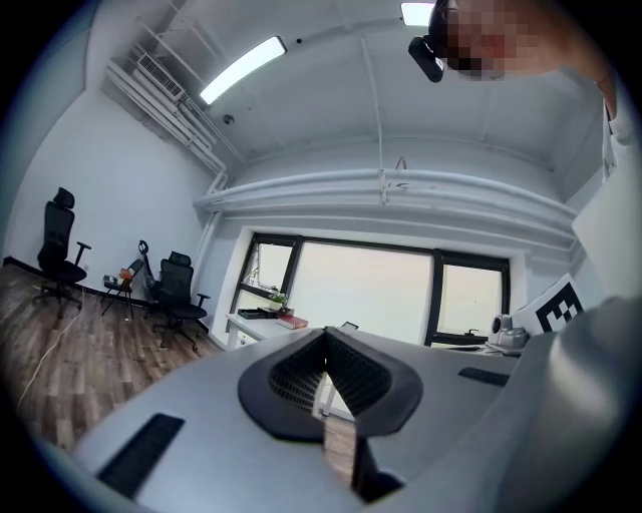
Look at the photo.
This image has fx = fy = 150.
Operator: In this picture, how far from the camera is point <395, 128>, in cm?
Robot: 154.2 cm.
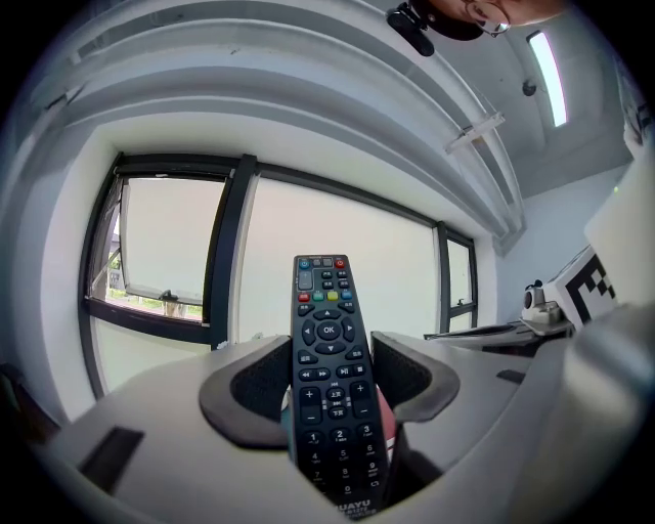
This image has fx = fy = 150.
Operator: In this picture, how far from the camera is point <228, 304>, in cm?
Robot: 57.2 cm.
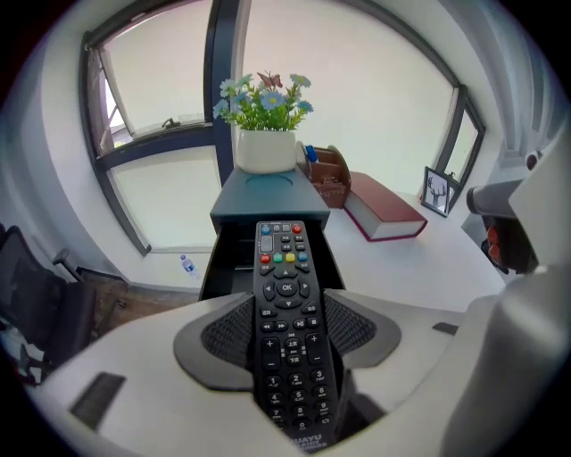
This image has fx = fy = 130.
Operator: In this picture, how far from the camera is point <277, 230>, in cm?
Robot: 12.3 cm.
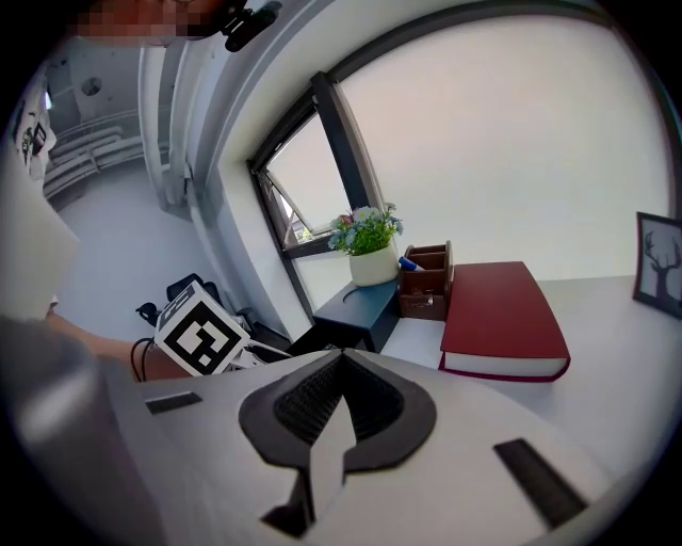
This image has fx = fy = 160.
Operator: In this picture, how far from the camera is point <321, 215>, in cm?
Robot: 118.0 cm.
